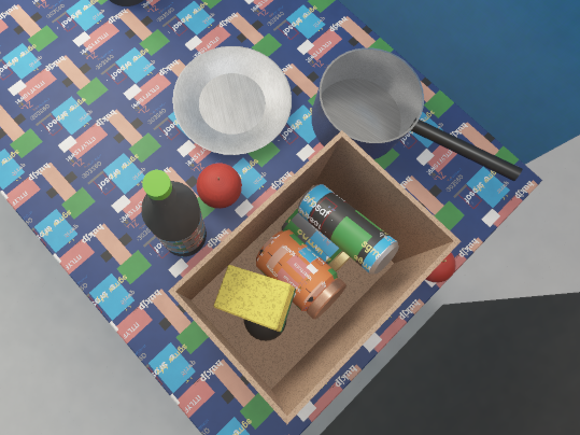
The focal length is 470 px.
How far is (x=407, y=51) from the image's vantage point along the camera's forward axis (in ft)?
3.846

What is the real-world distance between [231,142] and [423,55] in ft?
1.932

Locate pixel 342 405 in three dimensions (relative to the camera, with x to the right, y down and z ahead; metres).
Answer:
(0.168, 0.616, 1.586)

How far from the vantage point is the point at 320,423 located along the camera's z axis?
61.60 inches

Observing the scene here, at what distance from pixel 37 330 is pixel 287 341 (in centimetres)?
115.2

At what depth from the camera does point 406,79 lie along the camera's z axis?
0.815m

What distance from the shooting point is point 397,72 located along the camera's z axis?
82.1cm

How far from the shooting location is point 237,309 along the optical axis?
0.602m

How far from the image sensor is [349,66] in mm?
831

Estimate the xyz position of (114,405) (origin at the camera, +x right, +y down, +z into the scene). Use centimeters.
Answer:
(-57.6, 61.6, 149.3)

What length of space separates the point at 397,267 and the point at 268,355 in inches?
9.68

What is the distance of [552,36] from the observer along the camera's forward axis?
2.889 feet

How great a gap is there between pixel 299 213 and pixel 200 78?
35.8 centimetres

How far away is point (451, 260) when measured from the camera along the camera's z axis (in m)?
0.770

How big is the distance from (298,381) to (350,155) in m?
0.308

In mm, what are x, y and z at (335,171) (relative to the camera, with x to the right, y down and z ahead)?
(66, -69, 713)

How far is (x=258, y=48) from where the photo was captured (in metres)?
0.873
